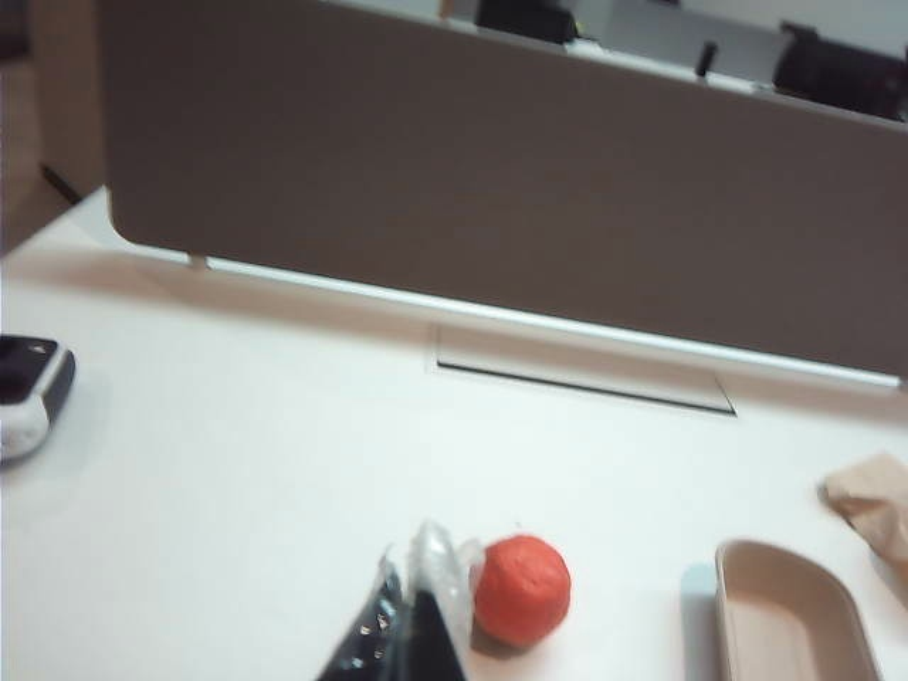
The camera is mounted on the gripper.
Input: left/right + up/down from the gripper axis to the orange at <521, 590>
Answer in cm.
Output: Go 4.4 cm right and 27.5 cm down.
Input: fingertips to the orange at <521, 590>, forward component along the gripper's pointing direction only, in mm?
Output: The orange at <521, 590> is 233 mm ahead.
